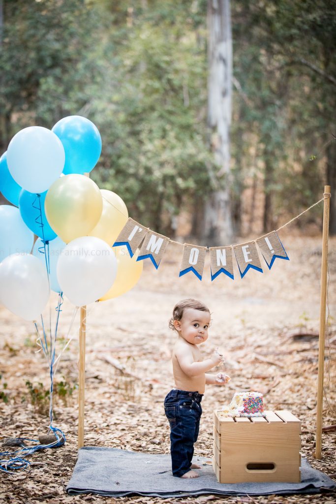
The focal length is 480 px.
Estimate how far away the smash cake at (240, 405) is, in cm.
347.7
